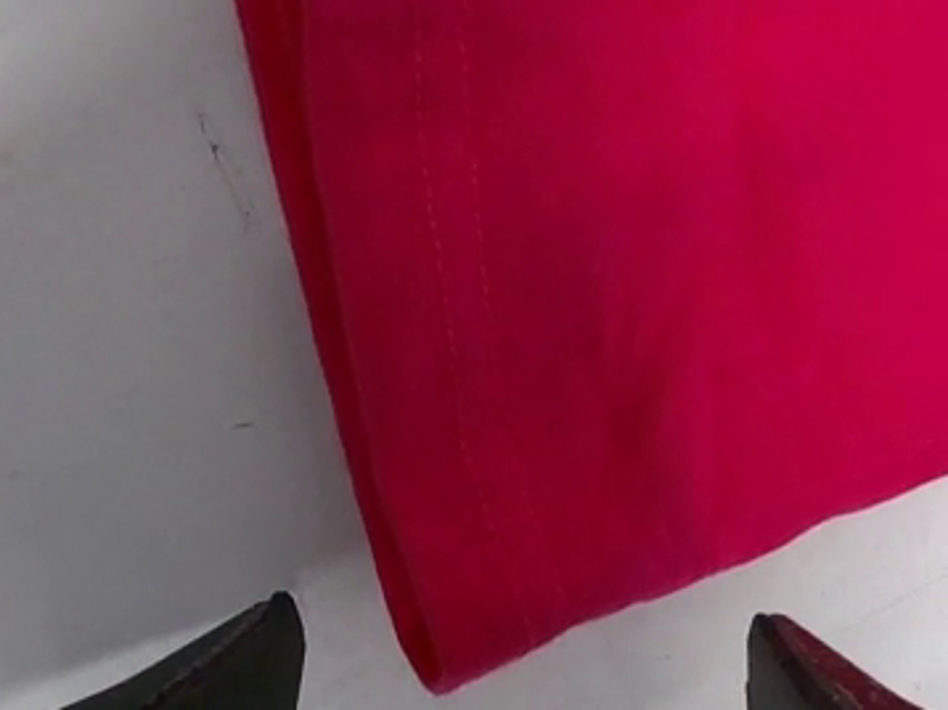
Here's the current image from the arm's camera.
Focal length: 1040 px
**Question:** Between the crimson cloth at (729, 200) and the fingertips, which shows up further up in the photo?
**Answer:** The crimson cloth at (729, 200)

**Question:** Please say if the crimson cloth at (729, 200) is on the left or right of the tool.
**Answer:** Right

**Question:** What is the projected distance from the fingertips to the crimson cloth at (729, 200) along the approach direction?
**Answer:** 6 cm

